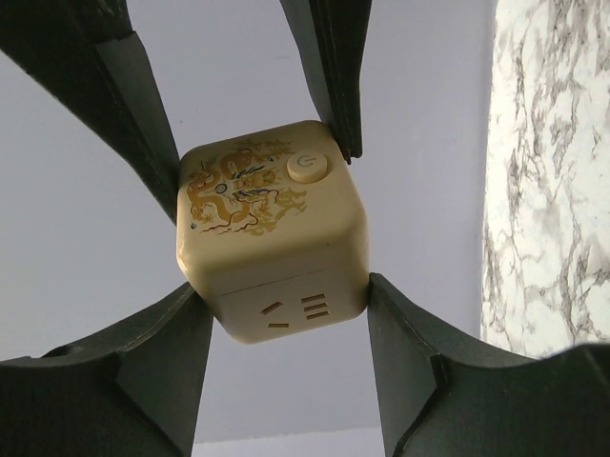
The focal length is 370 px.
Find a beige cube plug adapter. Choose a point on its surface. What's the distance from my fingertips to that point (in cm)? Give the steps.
Where the fingertips would meet: at (291, 280), depth ~ 14.9 cm
Beige cube plug adapter: at (272, 243), depth ~ 10.3 cm
Forward = object depth - fingertip depth = 10.3 - 14.9 = -4.6 cm
Right of the fingertips ~ -0.3 cm
Down from the fingertips ~ -1.6 cm
Distance = sqrt(forward**2 + right**2 + down**2) = sqrt((-4.6)**2 + (-0.3)**2 + (-1.6)**2) = 4.9 cm
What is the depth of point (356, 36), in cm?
10.4
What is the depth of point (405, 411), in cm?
8.6
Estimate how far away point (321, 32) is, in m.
0.101
